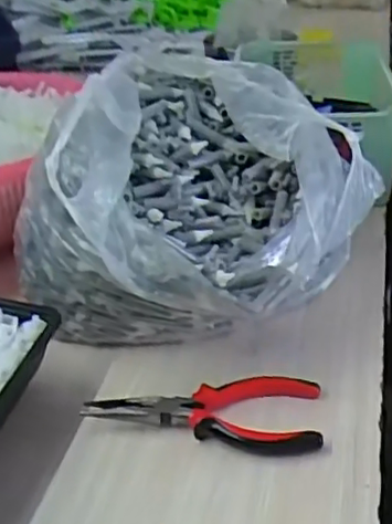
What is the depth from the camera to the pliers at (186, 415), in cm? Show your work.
Edges: (81, 412), (322, 444)
Real size across the line of sight ≈ 16.6 cm
Apparent size = √((322 - 81)² + (444 - 412)²) = 243 px
Focal length ≈ 690 px
Distance = focal length · real size / apparent size = 690 · 16.6 / 243 = 47.1 cm
